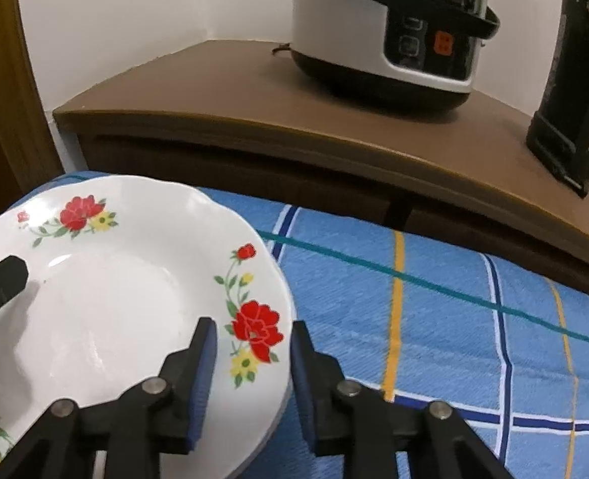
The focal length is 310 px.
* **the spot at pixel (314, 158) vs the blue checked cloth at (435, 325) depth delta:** 2.6 inches
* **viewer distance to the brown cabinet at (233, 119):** 8.8 inches
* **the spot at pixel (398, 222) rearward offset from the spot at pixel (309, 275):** 2.8 inches
